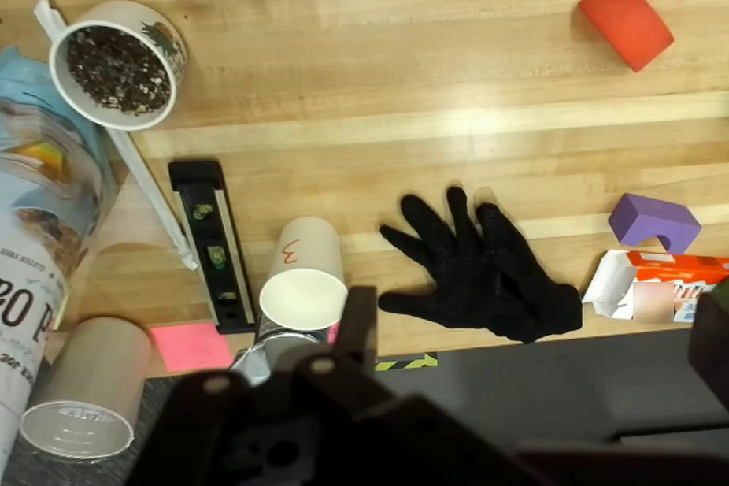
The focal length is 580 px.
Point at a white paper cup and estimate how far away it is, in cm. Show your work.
Position in the image: (302, 294)
Opposite edges: (291, 329), (328, 223)
Apparent size = sqrt((328 - 291)^2 + (329 - 223)^2) = 112 px
Physical size ≈ 10.7 cm
Depth = focal length * physical size / apparent size = 580 * 10.7 / 112 = 55.4 cm
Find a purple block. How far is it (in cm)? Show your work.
Position in the image: (645, 217)
Opposite edges: (610, 215), (697, 234)
Apparent size = sqrt((697 - 610)^2 + (234 - 215)^2) = 89 px
Physical size ≈ 8.8 cm
Depth = focal length * physical size / apparent size = 580 * 8.8 / 89 = 57.3 cm
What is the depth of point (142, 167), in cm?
50.9
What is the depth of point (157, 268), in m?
0.593
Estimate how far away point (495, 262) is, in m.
0.576
